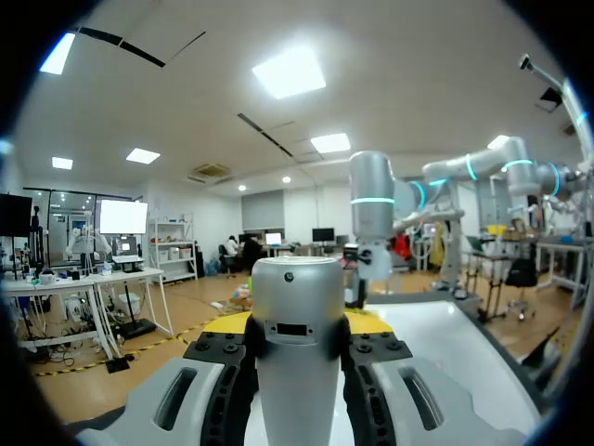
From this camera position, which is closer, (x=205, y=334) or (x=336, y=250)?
(x=205, y=334)

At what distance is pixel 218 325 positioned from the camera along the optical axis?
0.287ft

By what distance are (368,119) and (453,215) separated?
1.79 metres

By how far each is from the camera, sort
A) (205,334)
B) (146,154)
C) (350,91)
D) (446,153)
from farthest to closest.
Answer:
(446,153)
(146,154)
(350,91)
(205,334)

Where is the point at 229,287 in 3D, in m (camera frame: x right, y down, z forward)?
(-1.507, 1.210, 3.814)

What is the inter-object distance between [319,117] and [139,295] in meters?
4.27

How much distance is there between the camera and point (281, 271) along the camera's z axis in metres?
0.09

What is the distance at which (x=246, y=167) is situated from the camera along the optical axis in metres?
4.14

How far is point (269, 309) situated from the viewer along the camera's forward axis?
8.8 centimetres

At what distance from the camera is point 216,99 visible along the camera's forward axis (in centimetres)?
180.1

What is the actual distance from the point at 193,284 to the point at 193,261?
85.8 cm

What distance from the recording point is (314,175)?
4688mm

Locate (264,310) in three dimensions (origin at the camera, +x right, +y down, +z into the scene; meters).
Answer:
(-0.018, 0.039, 0.089)

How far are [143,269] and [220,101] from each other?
2085 mm

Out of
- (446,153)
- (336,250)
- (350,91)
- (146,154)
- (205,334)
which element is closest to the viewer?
(205,334)

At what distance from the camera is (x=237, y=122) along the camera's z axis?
235.7 cm

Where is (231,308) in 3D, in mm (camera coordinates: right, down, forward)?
(-1044, 1165, 2644)

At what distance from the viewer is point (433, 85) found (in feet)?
4.69

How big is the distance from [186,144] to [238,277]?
136.09 inches

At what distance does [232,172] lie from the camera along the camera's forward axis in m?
4.32

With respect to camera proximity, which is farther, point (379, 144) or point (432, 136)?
point (379, 144)

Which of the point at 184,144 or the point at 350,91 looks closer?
the point at 350,91

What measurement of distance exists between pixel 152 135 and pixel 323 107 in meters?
2.58
